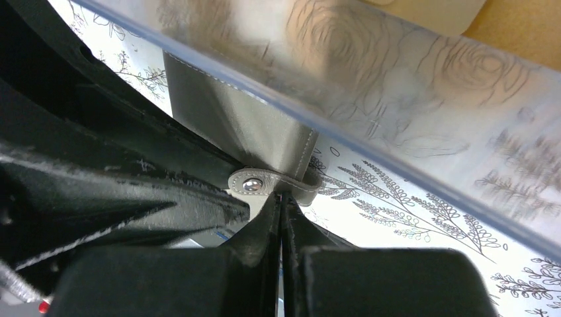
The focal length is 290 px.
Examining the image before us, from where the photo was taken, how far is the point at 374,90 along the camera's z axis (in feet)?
0.328

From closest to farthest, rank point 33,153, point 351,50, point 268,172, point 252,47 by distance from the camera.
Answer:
1. point 33,153
2. point 351,50
3. point 252,47
4. point 268,172

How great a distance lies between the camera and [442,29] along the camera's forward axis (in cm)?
6.2

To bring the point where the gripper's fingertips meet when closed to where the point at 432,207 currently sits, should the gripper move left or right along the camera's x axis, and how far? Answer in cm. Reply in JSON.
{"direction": "right", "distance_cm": 6.3}

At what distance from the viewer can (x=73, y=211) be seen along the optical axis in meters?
0.092

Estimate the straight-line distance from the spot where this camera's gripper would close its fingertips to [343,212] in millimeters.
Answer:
34

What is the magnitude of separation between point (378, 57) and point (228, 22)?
0.202ft

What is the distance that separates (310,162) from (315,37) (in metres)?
0.061

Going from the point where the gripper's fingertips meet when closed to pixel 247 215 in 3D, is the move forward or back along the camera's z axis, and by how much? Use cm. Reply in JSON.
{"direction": "back", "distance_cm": 2.0}

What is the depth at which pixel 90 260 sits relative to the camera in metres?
0.033

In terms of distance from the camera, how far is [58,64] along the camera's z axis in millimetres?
92

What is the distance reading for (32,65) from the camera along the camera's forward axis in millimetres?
90

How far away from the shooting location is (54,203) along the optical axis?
88mm

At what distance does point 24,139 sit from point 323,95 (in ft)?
0.303

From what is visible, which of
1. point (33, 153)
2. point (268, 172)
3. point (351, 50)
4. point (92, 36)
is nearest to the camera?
point (33, 153)

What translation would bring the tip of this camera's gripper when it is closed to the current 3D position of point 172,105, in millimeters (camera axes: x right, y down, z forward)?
(-60, -49, 7)

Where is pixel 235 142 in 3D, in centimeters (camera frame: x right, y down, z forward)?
(-2.3, -0.9, 14.1)

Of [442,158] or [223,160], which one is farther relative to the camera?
[223,160]

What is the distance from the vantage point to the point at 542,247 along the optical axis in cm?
10.3

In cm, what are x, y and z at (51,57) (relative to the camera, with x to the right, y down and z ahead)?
(-7.4, -3.3, 9.0)

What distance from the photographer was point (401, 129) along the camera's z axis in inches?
4.10

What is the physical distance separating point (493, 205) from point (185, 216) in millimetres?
116

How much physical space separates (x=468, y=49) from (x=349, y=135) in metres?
0.051

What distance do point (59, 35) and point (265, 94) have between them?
0.075 m

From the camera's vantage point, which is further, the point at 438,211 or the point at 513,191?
the point at 438,211

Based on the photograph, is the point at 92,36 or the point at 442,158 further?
the point at 92,36

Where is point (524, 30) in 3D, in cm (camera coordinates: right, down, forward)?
(5.0, -2.7, 5.9)
